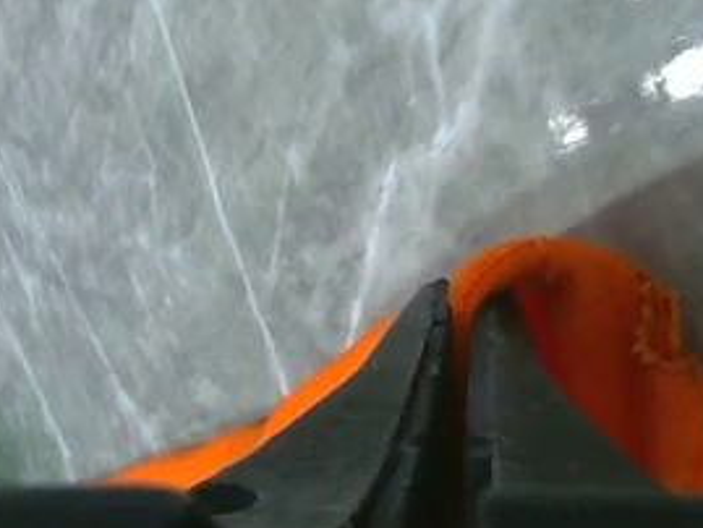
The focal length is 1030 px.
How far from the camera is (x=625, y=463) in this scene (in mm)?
82

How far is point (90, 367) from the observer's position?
0.399m

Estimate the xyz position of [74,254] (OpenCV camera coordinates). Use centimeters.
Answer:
(-9.2, -0.4, 36.5)

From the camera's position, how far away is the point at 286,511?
74mm

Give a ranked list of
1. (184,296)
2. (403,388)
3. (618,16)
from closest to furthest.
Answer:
(403,388), (618,16), (184,296)

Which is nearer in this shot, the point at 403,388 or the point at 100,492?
the point at 100,492

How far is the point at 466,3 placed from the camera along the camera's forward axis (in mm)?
159

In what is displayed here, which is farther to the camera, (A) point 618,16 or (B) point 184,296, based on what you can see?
(B) point 184,296

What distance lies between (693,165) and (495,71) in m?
0.039

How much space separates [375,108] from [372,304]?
46 mm

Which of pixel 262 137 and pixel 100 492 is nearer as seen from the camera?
pixel 100 492

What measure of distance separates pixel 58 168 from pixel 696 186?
0.253 m

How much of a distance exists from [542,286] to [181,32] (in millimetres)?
129

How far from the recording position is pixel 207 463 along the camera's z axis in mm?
312

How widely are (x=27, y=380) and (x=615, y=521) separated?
0.481 m

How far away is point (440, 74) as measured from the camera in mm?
171

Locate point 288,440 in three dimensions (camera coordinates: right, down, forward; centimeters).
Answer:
(-0.5, 1.5, 9.2)

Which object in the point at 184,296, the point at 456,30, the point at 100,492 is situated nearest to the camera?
the point at 100,492

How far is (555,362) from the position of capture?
0.143 metres

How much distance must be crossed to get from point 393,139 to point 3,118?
22.4 centimetres

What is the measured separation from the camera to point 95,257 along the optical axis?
1.143ft

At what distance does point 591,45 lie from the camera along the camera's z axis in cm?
14.1

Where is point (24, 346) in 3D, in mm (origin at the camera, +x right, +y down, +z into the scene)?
(-138, 34, 468)
